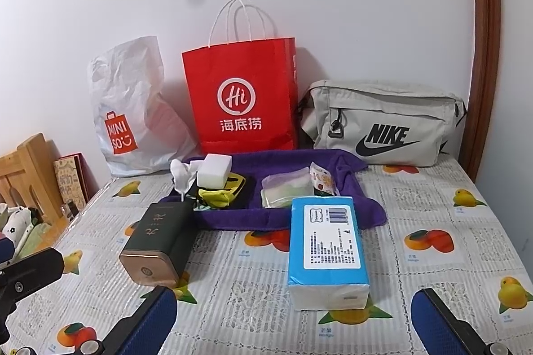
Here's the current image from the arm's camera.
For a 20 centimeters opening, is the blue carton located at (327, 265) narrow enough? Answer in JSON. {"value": true}
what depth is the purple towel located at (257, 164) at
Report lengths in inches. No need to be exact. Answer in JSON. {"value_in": 23}
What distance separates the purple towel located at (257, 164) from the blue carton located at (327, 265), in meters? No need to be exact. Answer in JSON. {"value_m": 0.35}
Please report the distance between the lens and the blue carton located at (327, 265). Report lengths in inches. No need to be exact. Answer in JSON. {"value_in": 12}
